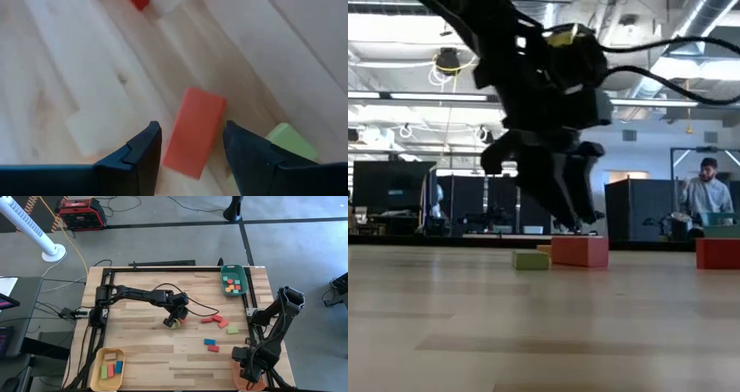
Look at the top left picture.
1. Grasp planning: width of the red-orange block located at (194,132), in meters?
roughly 0.030 meters
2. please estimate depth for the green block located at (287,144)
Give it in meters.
0.125 meters from the camera.
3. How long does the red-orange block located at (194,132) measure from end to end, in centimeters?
Around 6.0 centimeters, longest side.
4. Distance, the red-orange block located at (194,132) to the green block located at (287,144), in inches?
Close to 2.7 inches.
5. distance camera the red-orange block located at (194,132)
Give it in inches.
Approximately 4.9 inches.
